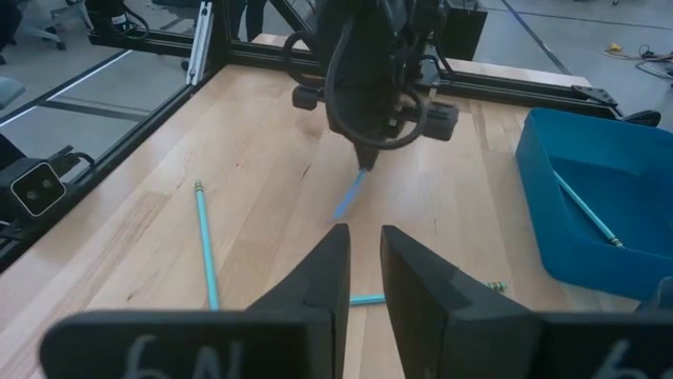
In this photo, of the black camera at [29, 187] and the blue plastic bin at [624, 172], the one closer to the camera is the black camera.
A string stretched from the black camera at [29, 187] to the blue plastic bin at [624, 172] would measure 73 centimetres.
